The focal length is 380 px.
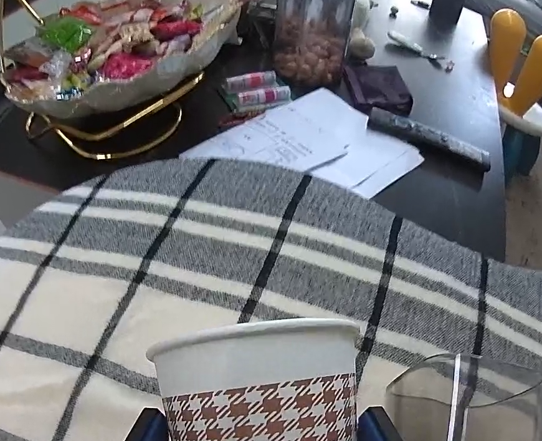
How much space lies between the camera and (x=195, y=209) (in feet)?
0.738

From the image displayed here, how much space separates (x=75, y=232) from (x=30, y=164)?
10.13 inches

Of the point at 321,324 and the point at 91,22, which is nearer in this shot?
the point at 321,324

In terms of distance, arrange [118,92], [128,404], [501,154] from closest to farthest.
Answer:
1. [128,404]
2. [118,92]
3. [501,154]

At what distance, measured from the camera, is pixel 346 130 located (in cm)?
42.9

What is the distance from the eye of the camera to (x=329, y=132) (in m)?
0.422

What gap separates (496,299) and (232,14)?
356mm

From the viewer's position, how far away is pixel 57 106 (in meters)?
0.326

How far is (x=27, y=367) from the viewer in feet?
0.513

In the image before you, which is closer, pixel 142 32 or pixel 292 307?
pixel 292 307

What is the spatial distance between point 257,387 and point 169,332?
0.317 feet

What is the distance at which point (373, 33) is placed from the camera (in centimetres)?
67.8

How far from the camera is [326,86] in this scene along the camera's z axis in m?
0.489

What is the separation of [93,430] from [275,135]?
1.076 ft

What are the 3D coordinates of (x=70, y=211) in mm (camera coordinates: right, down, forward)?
(-127, -12, 223)

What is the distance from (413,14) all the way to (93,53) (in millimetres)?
811

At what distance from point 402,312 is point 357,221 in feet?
0.205

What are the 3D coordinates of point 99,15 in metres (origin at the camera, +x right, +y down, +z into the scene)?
(-0.217, -0.288, 0.426)

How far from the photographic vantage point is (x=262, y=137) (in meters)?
0.395

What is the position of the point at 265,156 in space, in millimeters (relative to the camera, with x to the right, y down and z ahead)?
(-5, -63, 374)

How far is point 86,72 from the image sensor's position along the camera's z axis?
1.174 feet

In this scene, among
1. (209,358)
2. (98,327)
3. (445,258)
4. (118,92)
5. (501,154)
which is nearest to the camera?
(209,358)

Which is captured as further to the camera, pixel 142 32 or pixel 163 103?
pixel 142 32
